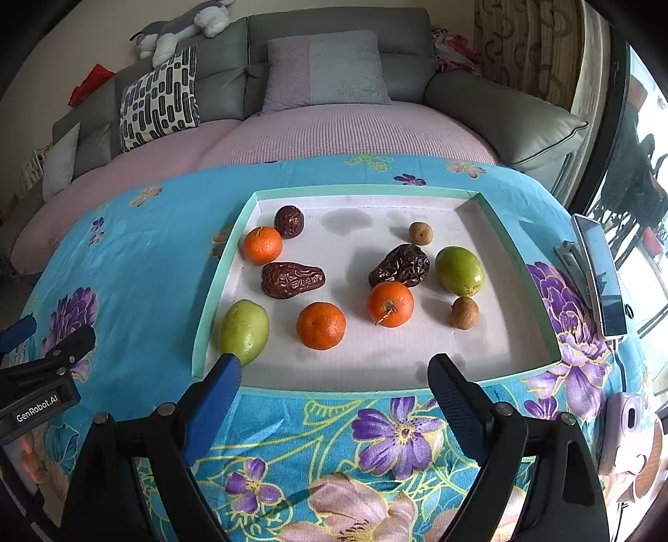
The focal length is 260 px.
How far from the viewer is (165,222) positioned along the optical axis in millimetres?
321

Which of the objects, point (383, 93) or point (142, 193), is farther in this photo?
point (383, 93)

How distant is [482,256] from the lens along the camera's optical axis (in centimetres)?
24.3

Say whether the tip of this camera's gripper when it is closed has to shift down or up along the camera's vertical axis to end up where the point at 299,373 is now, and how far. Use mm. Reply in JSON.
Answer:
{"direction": "down", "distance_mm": 28}

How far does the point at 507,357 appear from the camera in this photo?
175 mm

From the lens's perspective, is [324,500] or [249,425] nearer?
[324,500]

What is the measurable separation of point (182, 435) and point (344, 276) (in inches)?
7.61

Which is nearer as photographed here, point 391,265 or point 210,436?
point 210,436

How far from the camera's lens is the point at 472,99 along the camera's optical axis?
51.0 centimetres

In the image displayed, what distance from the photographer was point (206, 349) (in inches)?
7.01

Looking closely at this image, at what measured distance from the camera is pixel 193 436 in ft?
0.199

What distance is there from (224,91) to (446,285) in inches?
41.80

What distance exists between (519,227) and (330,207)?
256 mm

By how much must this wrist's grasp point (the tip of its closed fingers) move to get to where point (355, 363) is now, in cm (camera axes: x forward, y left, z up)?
(5.6, -1.6, -2.1)

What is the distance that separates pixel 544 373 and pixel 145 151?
1.064 m

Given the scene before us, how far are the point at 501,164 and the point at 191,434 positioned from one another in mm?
654

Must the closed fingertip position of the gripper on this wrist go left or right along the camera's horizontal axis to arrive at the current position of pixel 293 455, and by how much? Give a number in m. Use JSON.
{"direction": "left", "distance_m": 0.028}

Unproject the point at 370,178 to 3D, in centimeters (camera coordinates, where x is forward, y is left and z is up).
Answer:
(34.4, -5.5, 15.6)

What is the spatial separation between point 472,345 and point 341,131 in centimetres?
48.3

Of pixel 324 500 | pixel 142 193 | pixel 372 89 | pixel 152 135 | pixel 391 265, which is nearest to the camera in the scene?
pixel 324 500

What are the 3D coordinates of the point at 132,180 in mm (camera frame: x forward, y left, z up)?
(480, 528, 281)

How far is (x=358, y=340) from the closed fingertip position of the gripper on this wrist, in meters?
0.070

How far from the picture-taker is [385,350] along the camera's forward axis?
0.623 ft

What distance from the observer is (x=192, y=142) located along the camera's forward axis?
600 mm

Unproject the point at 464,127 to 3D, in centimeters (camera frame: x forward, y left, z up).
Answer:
(51.2, -34.9, 42.1)

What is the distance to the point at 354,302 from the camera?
217 mm

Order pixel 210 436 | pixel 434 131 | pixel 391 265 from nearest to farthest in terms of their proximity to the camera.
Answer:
pixel 210 436
pixel 391 265
pixel 434 131
